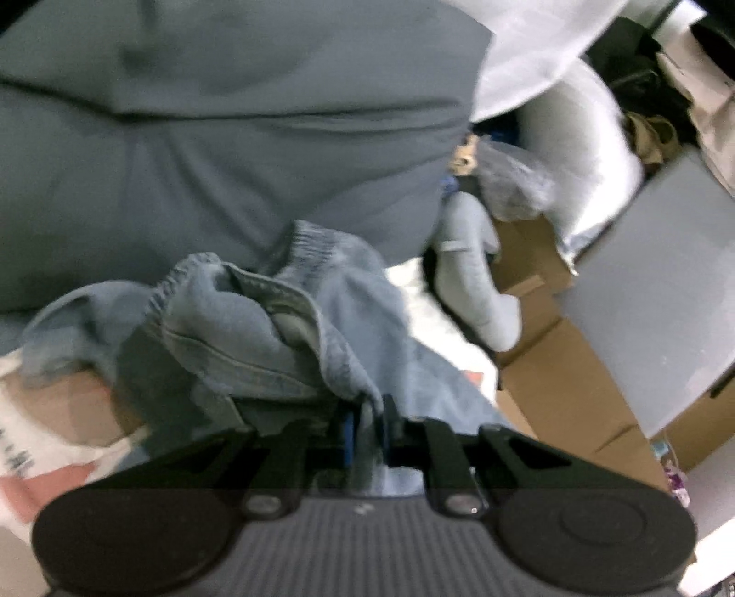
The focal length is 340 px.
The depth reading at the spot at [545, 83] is 0.428m.
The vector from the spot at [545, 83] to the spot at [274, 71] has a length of 0.517m.
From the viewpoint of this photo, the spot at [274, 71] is 0.211m away.
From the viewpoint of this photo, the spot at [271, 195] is 0.312m away.
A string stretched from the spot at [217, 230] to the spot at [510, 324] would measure 0.491m.
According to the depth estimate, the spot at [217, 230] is 0.299m from the camera.
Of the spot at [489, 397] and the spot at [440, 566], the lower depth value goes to the spot at [440, 566].
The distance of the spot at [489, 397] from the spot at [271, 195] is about 0.437m.
